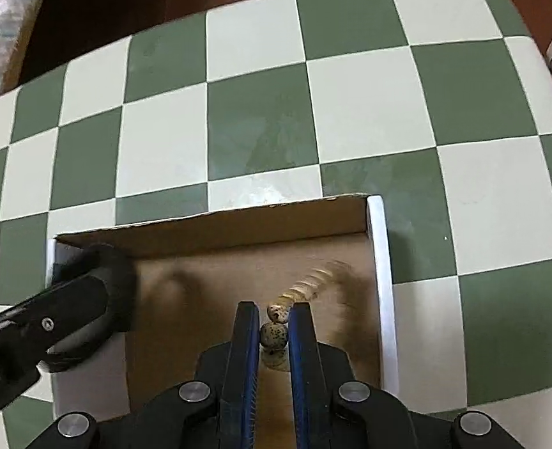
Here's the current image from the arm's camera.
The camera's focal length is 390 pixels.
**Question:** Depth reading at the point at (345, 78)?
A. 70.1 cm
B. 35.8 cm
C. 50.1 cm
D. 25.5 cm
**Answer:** D. 25.5 cm

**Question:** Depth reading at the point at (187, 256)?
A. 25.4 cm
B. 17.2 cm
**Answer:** A. 25.4 cm

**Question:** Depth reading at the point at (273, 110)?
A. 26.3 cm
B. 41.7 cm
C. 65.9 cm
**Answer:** A. 26.3 cm

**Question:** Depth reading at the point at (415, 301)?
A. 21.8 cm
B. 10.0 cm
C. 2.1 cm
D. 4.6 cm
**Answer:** A. 21.8 cm

